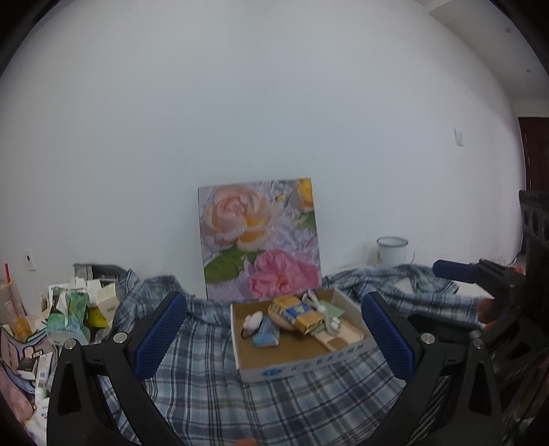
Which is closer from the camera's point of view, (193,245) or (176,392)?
(176,392)

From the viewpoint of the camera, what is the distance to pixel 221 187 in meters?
0.523

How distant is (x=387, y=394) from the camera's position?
0.198 m

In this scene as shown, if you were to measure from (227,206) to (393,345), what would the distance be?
49.5cm

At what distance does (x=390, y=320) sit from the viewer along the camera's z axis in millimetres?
76

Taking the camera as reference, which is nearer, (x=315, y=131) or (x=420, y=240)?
(x=315, y=131)

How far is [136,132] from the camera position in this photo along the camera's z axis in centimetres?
46.9

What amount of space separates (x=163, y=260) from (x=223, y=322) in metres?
0.284

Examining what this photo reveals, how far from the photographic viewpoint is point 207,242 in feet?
1.663

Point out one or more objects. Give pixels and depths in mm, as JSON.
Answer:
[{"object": "plaid shirt", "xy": [213, 388], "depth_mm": 243}]

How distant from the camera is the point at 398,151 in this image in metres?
0.656

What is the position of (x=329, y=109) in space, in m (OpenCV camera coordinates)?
(0.175, -0.389, 0.579)

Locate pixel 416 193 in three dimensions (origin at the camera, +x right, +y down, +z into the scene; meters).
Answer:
(0.567, -0.152, 0.701)

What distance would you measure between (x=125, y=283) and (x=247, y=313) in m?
0.332

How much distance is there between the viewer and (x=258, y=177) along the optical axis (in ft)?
1.871

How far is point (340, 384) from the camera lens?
0.241 metres

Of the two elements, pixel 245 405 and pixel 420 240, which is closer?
pixel 245 405

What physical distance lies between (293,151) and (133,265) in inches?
23.07
